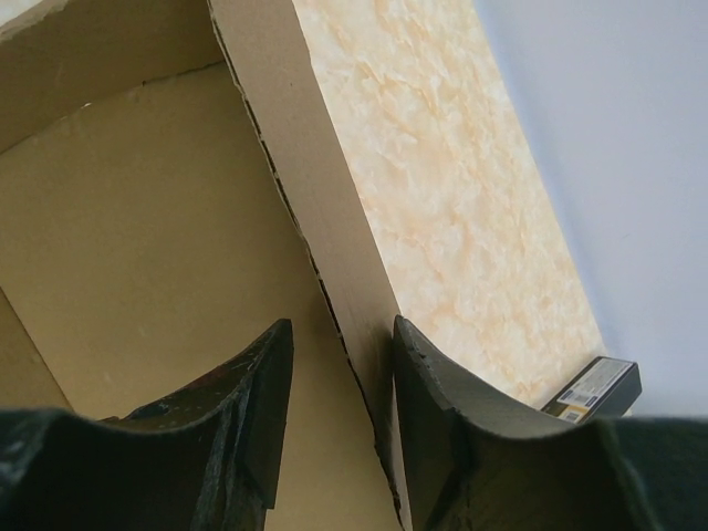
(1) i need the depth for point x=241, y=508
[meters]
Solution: 0.074
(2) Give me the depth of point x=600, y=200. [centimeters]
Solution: 48.7
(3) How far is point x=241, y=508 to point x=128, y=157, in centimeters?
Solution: 15.1
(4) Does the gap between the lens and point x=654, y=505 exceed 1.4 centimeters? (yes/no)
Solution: Yes
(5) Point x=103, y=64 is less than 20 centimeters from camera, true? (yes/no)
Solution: Yes
